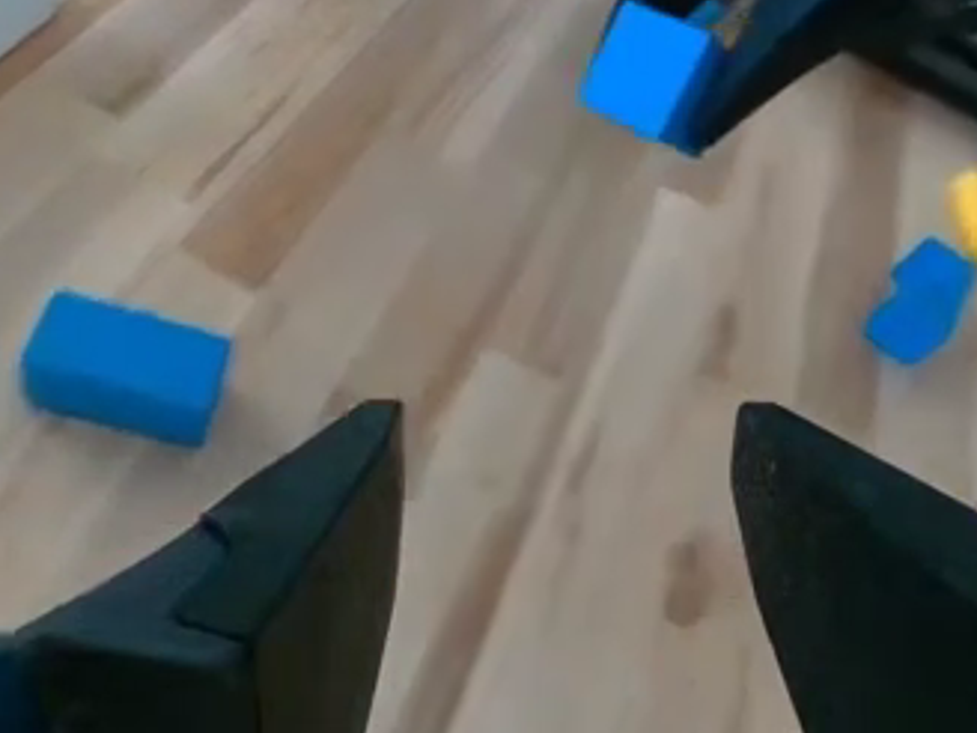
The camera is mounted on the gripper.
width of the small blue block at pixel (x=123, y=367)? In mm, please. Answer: 39 mm.
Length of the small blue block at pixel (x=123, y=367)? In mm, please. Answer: 62 mm.
